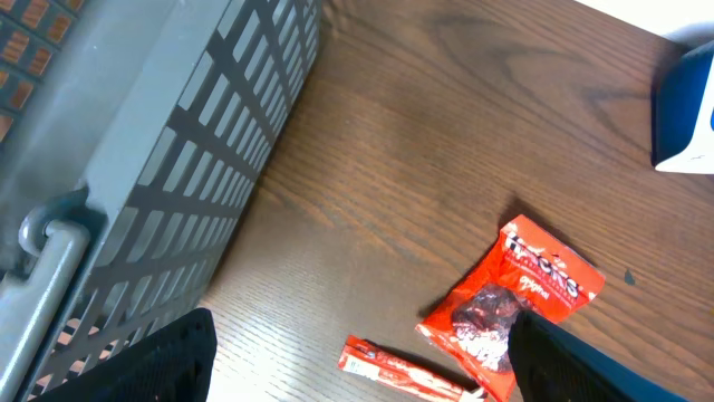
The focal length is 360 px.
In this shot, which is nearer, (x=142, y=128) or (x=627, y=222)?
(x=142, y=128)

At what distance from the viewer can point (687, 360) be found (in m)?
0.373

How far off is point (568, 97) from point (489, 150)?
0.364ft

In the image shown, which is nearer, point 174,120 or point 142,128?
point 142,128

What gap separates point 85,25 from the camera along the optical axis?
1.198 feet

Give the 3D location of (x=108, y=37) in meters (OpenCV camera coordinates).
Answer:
(-0.265, -0.173, 0.378)

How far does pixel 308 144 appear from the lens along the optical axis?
15.33 inches

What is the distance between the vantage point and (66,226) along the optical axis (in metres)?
0.109

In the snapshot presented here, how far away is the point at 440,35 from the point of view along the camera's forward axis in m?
0.407

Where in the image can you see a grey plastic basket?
(167, 145)

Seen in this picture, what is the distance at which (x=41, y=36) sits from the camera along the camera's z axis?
13.28 inches

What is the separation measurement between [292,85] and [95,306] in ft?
0.739

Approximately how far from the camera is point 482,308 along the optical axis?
0.351m

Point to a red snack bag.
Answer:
(508,313)

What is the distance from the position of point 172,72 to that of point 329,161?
26.9 cm

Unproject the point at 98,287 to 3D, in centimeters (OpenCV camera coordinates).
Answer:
(-10.6, 3.5, 14.6)

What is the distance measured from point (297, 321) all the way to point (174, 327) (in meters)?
0.303

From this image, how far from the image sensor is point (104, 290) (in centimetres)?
15.1

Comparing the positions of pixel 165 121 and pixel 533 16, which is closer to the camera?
pixel 165 121
